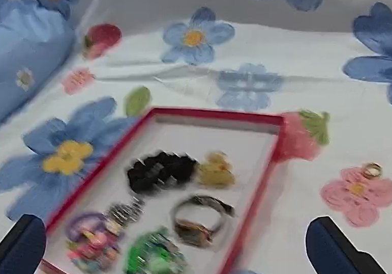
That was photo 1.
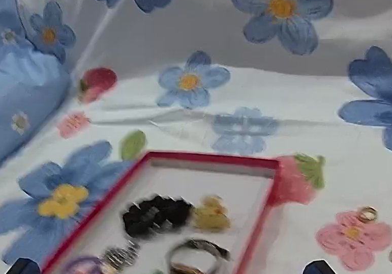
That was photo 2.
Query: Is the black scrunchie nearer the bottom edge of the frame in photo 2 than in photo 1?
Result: Yes
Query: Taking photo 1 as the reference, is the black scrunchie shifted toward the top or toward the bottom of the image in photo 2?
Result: Toward the bottom
